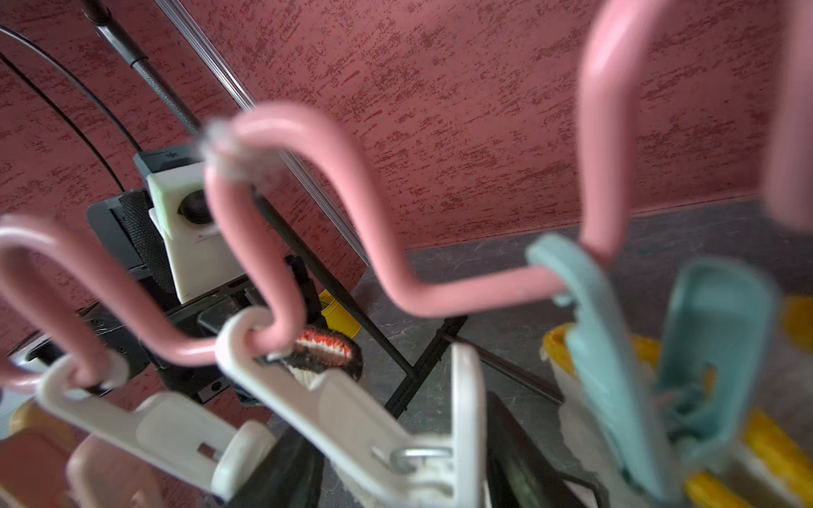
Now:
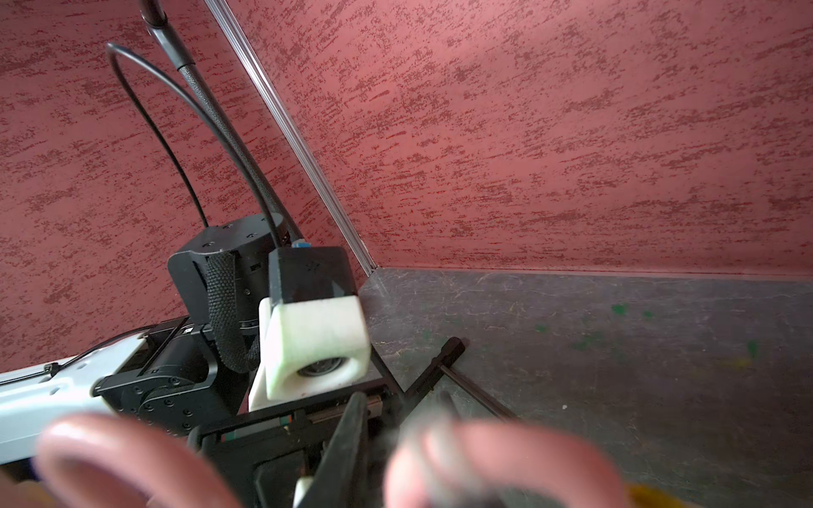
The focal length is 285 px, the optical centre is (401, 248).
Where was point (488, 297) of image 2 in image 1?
[485, 264]
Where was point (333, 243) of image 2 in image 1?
[328, 237]
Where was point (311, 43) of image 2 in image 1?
[275, 35]
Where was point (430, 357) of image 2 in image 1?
[435, 329]
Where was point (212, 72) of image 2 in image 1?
[181, 81]
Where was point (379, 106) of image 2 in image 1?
[351, 88]
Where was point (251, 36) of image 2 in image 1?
[215, 39]
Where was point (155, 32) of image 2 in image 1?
[101, 30]
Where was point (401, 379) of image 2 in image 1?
[408, 355]
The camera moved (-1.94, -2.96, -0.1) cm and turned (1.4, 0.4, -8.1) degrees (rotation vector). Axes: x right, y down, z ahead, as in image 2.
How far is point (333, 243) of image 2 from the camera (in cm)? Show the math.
In image 1: (328, 237)
Lens distortion: small
Without the rotation = (328, 237) rotated by (-1.4, -0.4, 8.1) degrees = (328, 234)
Disparity in y = 234 - 243 = -9 px, too small to triangulate
Estimated depth: about 99.0 cm
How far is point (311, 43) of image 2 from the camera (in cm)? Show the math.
In image 1: (275, 35)
Lens distortion: small, but non-square pixels can throw off triangulation
Estimated depth: about 65.6 cm
